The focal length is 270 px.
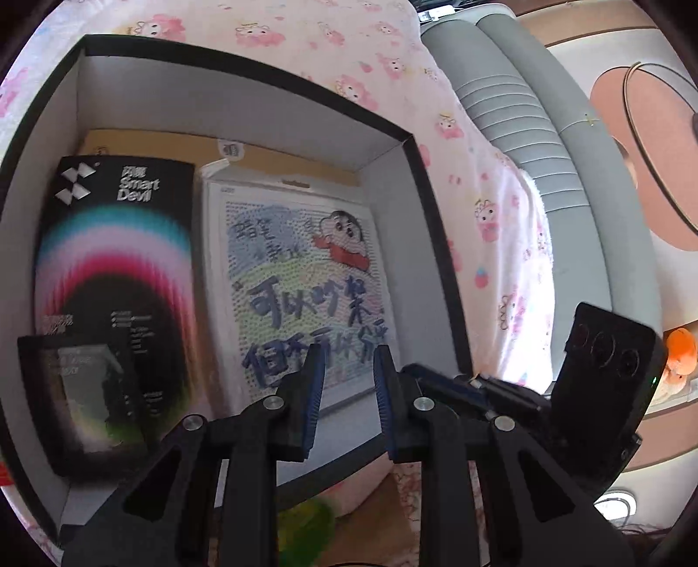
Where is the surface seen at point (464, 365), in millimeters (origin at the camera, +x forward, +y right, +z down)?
(210, 101, 69)

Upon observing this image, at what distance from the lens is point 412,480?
27.6 centimetres

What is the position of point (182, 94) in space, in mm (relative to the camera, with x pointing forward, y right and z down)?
(119, -110, -128)

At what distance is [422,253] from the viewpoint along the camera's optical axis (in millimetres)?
240

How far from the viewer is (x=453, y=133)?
45.0 cm

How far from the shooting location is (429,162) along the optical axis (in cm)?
39.5

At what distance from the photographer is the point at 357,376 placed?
0.21 meters

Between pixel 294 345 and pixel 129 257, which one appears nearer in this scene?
pixel 129 257

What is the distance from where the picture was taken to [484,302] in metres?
0.39

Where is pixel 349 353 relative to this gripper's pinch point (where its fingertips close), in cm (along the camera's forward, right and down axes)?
(8.3, 0.2, 2.0)

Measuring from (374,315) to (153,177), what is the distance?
0.21 meters

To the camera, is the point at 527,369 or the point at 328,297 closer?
the point at 328,297

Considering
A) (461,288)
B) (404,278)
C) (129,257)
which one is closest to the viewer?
(129,257)

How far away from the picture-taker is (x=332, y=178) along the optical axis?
265 mm

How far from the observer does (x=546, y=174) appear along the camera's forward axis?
0.57 metres

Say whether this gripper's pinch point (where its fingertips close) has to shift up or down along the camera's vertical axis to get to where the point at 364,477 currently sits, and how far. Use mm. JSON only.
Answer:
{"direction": "down", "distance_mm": 184}

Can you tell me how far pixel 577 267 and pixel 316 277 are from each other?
738mm

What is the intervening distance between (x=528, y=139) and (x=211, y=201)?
2.831 ft

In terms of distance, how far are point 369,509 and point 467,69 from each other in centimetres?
123.9

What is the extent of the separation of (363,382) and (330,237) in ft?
0.41

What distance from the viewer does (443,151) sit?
42.2 cm

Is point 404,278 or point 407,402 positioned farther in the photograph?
point 404,278

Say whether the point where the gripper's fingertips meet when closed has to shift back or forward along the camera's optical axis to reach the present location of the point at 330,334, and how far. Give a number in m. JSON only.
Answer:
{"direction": "forward", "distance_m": 0.073}

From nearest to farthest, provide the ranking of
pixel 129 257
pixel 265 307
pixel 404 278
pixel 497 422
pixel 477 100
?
pixel 497 422 → pixel 129 257 → pixel 265 307 → pixel 404 278 → pixel 477 100

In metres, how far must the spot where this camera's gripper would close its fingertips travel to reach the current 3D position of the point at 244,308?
0.07

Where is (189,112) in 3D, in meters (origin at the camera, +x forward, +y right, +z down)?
(0.140, -0.114, -0.126)

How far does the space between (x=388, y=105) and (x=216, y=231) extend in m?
0.39
